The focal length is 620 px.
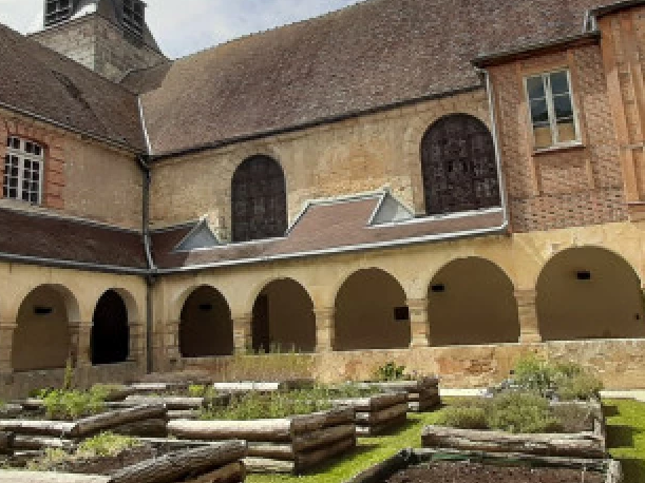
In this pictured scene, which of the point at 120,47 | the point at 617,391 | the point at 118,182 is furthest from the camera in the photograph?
the point at 120,47

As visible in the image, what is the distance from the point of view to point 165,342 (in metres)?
14.1

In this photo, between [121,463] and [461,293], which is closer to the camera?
[121,463]

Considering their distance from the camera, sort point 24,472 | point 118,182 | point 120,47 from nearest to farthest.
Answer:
point 24,472, point 118,182, point 120,47

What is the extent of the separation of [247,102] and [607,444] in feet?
41.8

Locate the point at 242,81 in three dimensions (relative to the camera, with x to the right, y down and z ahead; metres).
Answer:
(-2.34, -4.64, 17.39)

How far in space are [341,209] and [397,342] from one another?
132 inches

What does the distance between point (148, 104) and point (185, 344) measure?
751 cm

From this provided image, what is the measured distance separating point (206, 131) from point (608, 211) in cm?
999

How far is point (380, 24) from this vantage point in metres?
16.5

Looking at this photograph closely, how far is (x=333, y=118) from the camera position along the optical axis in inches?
565

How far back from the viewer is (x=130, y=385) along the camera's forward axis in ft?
30.8

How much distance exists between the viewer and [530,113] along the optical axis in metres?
11.6

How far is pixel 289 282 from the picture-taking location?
15860 mm

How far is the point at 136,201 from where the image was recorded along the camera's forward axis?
1648cm

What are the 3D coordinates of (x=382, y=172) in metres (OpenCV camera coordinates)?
(1.34, -1.60, 13.98)

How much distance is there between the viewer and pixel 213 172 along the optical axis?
16.0 metres

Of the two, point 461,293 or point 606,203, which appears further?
point 461,293

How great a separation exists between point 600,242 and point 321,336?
5.46 metres

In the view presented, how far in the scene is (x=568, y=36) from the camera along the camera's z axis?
11278mm

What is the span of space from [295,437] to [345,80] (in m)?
11.3

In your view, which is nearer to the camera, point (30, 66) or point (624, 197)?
point (624, 197)

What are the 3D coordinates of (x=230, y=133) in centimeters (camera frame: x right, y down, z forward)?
(-241, -284, 1575)
